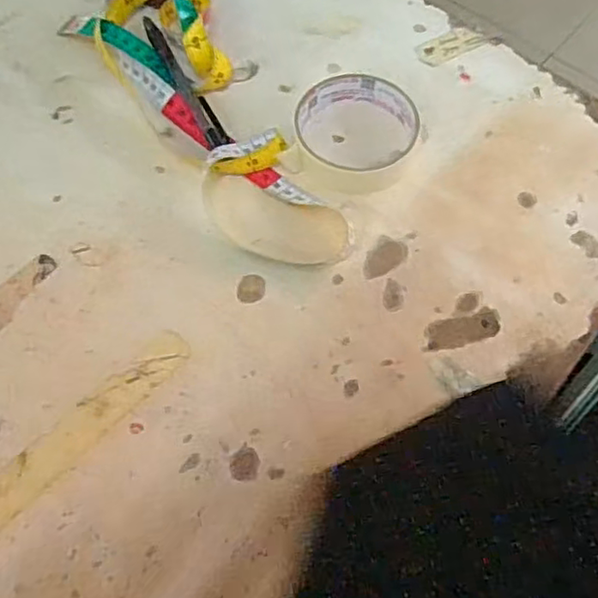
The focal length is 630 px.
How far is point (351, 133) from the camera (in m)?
0.416
